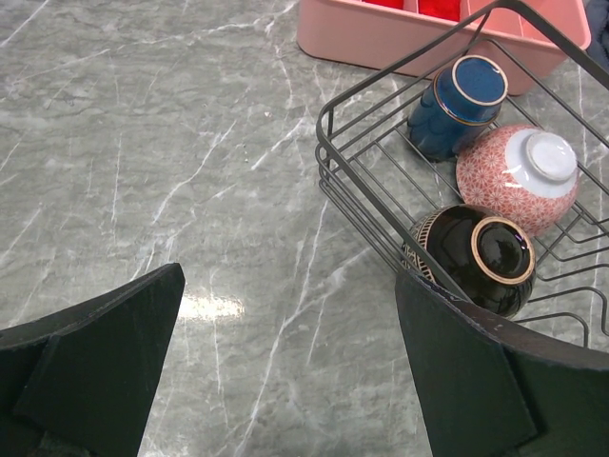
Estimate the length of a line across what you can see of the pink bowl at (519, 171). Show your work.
True size ≈ 10.4 cm
Edge pixels: (467, 147), (574, 200)
Apparent size = √((574 − 467)² + (200 − 147)²) = 119 px
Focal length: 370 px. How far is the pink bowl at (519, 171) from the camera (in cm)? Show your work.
Depth = focal length × true size / apparent size = 370 × 10.4 / 119 = 32.3 cm
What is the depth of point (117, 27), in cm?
38.9
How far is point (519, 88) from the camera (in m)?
0.433
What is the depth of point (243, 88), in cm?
39.0
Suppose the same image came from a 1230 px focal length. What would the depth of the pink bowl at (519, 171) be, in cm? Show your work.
Depth = focal length × true size / apparent size = 1230 × 10.4 / 119 = 107.5 cm
